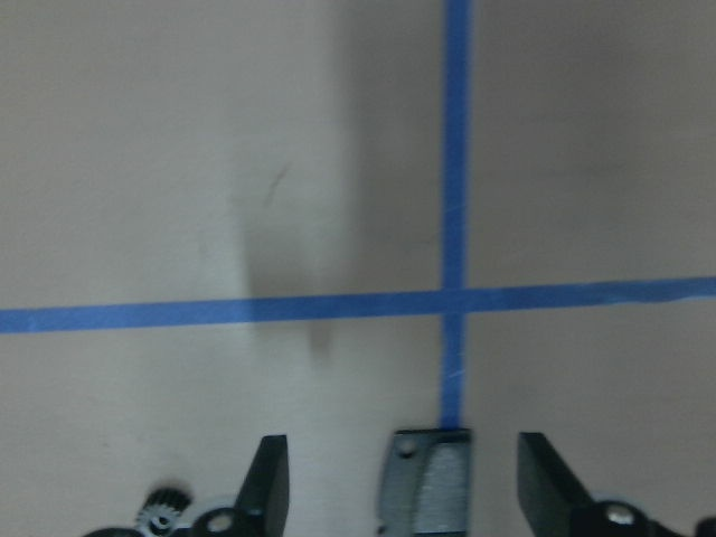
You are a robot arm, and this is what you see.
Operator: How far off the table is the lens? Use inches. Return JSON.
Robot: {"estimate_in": 7.6}
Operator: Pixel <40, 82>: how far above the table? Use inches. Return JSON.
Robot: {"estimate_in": 0.0}
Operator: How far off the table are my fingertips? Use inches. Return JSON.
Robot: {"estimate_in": 1.9}
